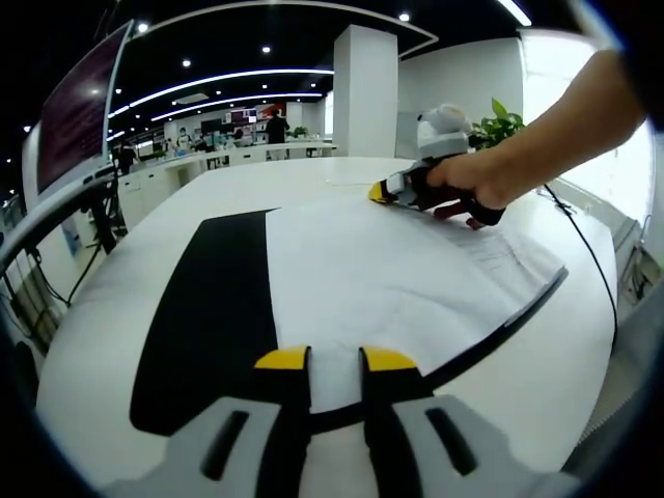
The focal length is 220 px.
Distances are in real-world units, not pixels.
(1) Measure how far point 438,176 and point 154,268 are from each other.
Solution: roughly 35.9 cm
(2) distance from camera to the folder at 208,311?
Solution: I'd estimate 14.6 cm.
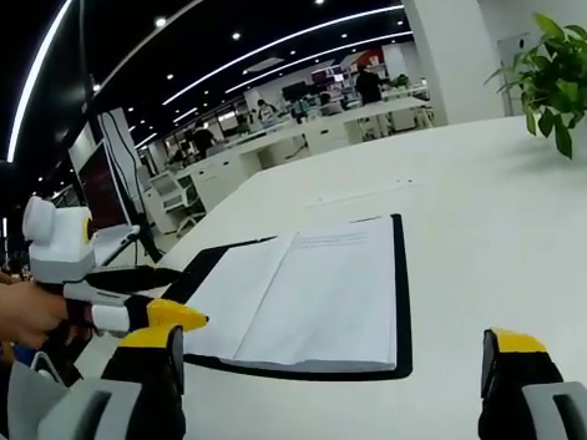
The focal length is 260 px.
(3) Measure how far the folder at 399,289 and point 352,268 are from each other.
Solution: roughly 8.0 cm
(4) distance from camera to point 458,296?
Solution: I'd estimate 24.6 cm.
